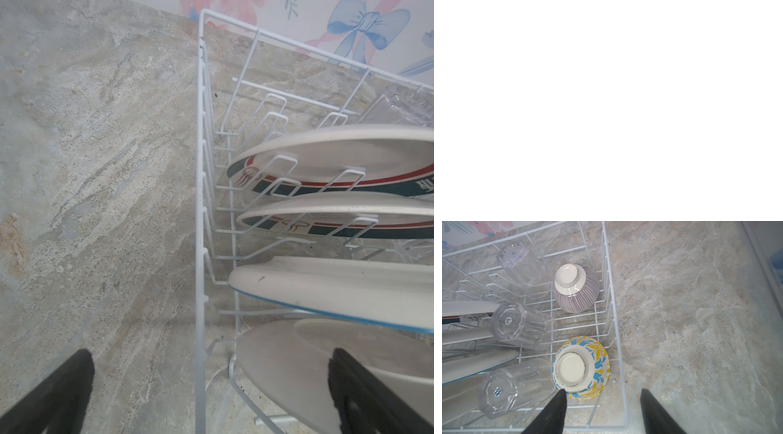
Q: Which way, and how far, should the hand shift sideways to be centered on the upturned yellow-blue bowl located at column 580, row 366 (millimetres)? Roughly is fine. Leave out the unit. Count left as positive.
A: 35
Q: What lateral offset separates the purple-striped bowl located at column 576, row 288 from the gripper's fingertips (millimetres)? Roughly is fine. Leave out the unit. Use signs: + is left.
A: 50
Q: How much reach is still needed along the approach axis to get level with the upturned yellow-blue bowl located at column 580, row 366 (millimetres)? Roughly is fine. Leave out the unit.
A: 85
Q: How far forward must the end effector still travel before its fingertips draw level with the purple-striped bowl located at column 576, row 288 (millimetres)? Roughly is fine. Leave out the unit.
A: 183
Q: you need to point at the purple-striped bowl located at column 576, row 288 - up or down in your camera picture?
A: up
